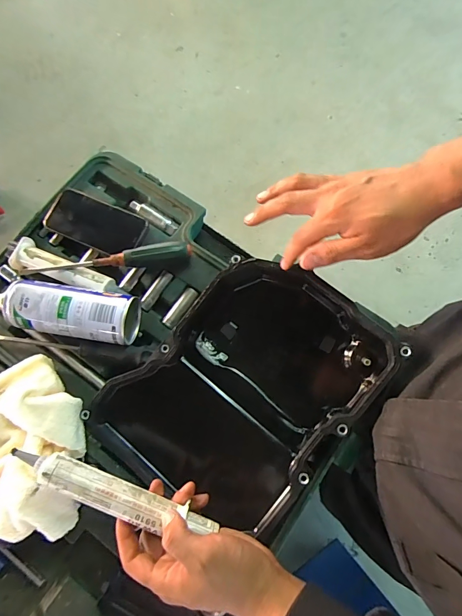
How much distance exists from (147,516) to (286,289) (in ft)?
1.019

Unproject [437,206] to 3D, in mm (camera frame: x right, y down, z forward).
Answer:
(187, -92, 332)

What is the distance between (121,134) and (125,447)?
1.652 meters

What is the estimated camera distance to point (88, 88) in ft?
6.051

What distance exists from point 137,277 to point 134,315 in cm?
7.7

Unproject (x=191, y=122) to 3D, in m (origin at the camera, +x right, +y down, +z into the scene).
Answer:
(-0.188, -0.890, 1.755)

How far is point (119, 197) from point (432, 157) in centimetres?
44.9

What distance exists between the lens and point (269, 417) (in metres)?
0.465

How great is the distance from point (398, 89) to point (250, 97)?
0.749 metres

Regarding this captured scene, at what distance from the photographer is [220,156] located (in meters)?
1.716

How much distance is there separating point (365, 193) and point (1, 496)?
0.489 m

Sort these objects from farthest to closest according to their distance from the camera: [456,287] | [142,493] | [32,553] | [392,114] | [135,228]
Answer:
[392,114]
[456,287]
[135,228]
[32,553]
[142,493]

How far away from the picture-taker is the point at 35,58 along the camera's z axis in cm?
185.2

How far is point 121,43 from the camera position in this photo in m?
1.884

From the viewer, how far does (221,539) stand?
325 mm

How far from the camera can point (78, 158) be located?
173.2cm

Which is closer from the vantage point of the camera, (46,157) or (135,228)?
(135,228)

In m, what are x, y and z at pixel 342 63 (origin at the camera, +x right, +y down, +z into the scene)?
(0.570, -1.252, 1.876)

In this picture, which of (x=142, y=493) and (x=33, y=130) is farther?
(x=33, y=130)

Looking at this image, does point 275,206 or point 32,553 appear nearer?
point 275,206

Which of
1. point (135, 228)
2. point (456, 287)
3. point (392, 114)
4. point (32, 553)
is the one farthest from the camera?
point (392, 114)

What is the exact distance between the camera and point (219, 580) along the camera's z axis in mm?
309

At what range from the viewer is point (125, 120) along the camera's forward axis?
1.746 meters
